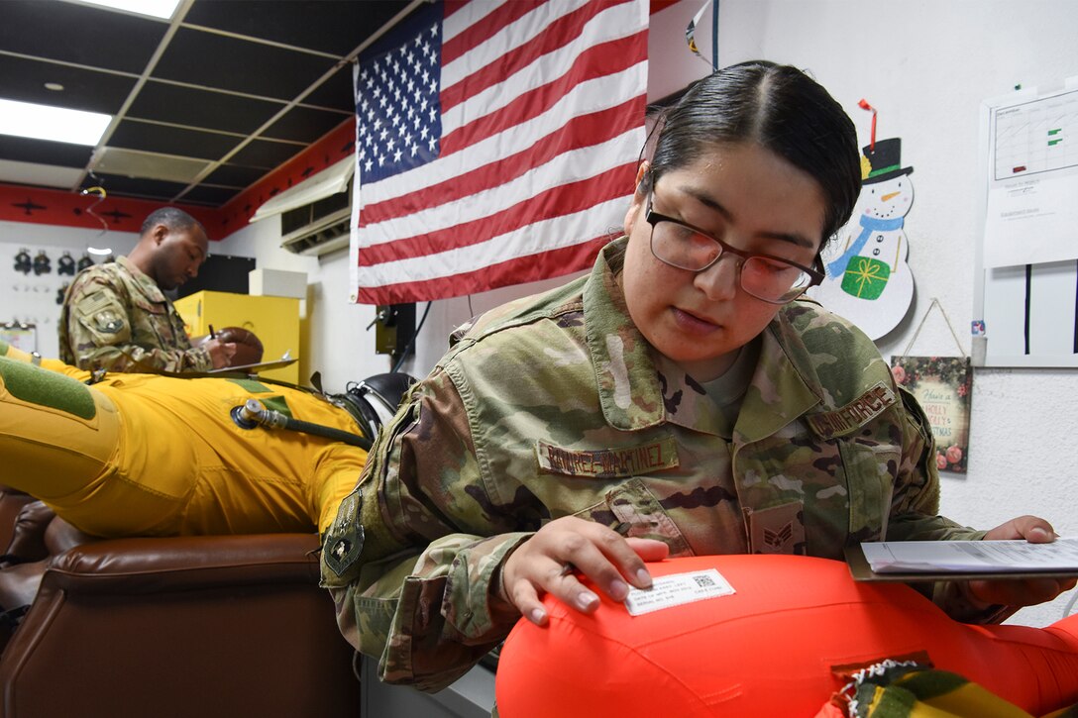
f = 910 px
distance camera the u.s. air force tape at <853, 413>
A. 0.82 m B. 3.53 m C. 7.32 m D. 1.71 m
A.
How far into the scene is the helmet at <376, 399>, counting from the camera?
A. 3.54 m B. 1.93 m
B.
